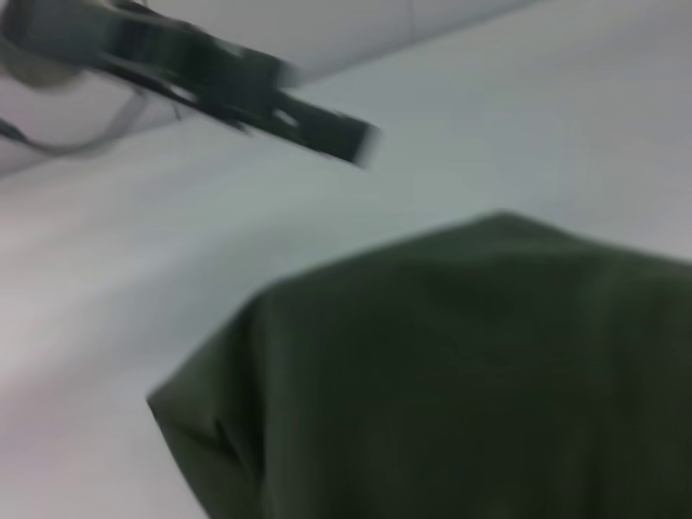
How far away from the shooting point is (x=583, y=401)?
0.270 metres

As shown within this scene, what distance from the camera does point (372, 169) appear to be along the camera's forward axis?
21.54 inches

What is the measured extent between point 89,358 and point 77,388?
0.084ft

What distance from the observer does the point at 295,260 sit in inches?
16.90

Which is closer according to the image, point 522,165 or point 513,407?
point 513,407

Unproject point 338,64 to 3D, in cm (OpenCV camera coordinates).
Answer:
(-1.9, -27.6, 91.8)

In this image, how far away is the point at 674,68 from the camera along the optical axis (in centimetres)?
64.6

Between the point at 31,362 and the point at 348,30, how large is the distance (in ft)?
2.237

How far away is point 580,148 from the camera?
1.674ft

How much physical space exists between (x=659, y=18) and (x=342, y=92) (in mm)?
411

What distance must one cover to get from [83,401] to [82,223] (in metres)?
0.251

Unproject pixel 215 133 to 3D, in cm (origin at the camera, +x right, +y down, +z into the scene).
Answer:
(-15.0, -14.1, 72.0)

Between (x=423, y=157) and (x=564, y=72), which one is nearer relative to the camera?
(x=423, y=157)

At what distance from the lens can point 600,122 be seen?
0.550 metres

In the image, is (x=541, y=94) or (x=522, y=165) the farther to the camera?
(x=541, y=94)

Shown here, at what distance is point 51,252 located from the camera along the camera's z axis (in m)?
0.509

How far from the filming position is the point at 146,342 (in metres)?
0.375

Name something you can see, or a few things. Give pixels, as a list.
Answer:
- shirt (454, 378)
